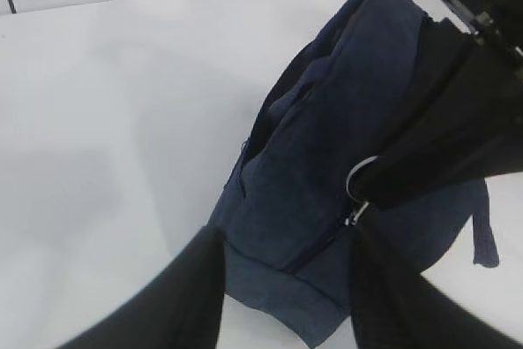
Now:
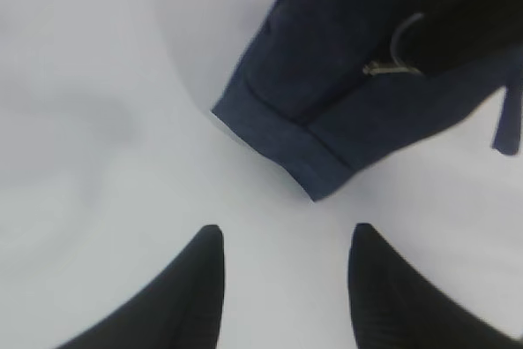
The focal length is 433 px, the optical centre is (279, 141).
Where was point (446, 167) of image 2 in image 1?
hidden
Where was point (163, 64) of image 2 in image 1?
[142, 158]
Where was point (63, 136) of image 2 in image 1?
[34, 222]
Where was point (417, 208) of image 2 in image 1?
hidden
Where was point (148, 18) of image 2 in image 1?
[134, 116]
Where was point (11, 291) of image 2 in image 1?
out of view
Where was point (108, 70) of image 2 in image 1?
[88, 161]
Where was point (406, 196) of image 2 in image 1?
hidden
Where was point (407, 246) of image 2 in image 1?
out of view
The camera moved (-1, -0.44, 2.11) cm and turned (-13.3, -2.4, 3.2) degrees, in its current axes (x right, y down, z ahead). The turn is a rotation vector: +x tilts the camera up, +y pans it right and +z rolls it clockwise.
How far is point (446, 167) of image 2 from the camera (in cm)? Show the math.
Match in image 1: hidden, so can't triangulate
Depth by eye ~ 38.1 cm
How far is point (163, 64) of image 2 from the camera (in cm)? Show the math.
Match in image 1: (142, 158)
Lens distortion: small
Corrected for the turn = (142, 158) rotated by (13.3, 2.4, -3.2) degrees = (158, 64)
Parallax in x = 158 - 163 = -5 px, too small to triangulate
Depth by eye ~ 37.1 cm
